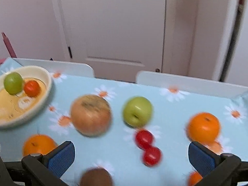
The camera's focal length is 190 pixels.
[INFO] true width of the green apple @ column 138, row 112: 51 millimeters
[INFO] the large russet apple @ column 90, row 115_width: 71 millimeters
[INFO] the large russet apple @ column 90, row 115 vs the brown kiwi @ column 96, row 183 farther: The large russet apple
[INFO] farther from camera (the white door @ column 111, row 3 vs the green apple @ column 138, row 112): The white door
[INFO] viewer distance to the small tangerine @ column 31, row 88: 397 millimeters
